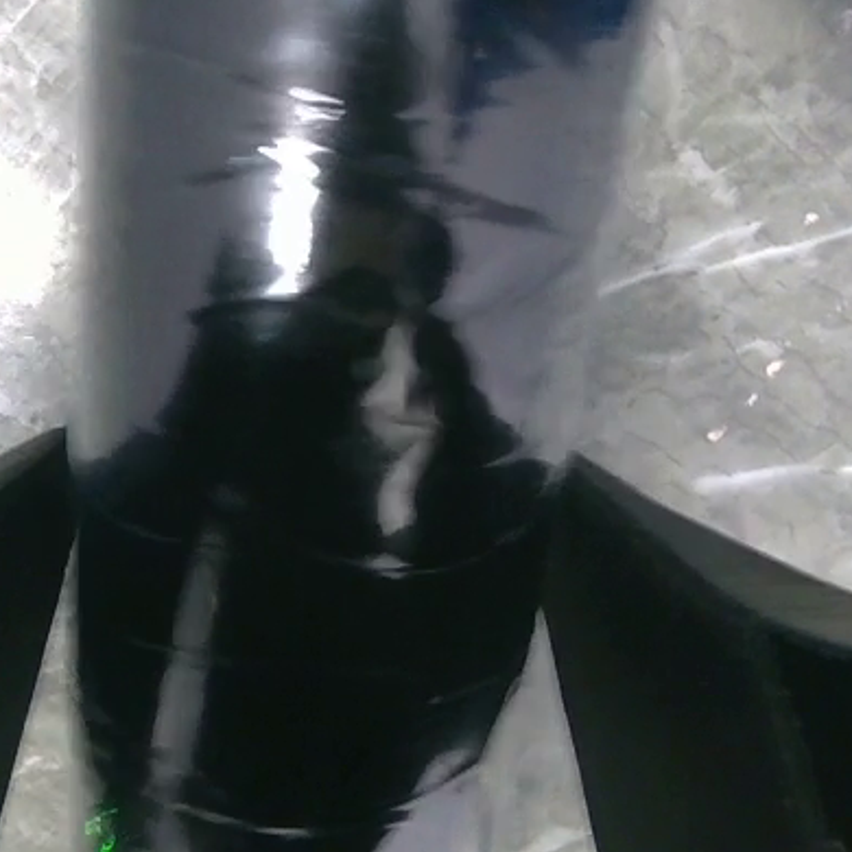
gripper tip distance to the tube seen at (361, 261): 5 cm
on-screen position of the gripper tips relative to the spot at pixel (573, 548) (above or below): above
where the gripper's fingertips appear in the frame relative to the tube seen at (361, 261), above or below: below
